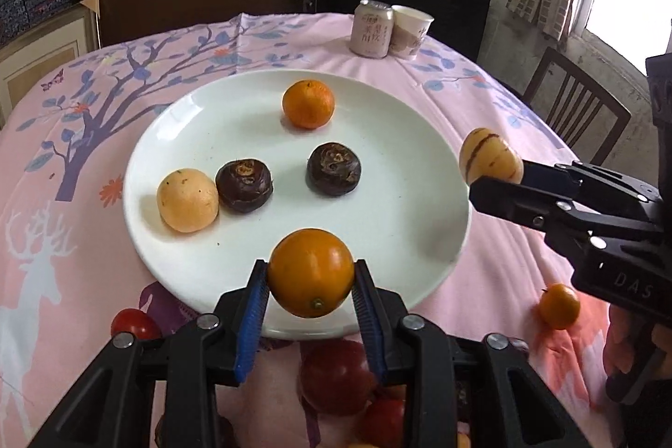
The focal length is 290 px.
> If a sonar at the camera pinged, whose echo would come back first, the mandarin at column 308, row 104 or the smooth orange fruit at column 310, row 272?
The smooth orange fruit
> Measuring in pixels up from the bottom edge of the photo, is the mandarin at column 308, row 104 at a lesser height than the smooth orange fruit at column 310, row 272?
No
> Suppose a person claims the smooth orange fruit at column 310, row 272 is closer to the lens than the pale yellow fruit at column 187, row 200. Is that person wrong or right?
Right
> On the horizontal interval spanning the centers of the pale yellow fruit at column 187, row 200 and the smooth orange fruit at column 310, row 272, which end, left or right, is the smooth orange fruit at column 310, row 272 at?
Right
